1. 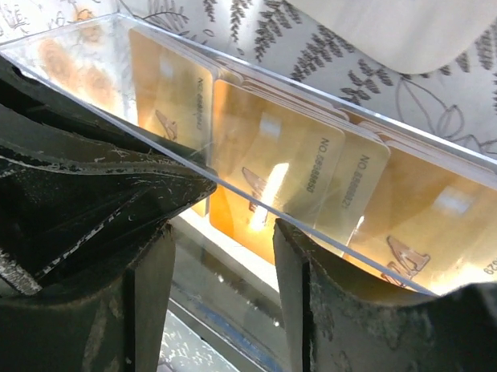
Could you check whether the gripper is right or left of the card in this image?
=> left
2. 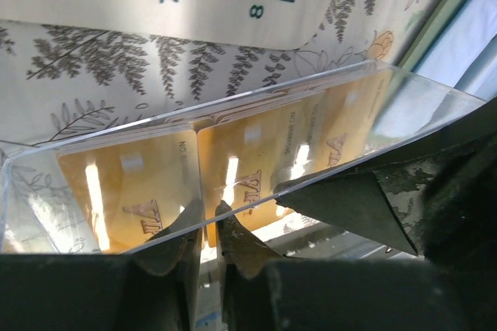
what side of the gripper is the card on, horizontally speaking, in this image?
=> left
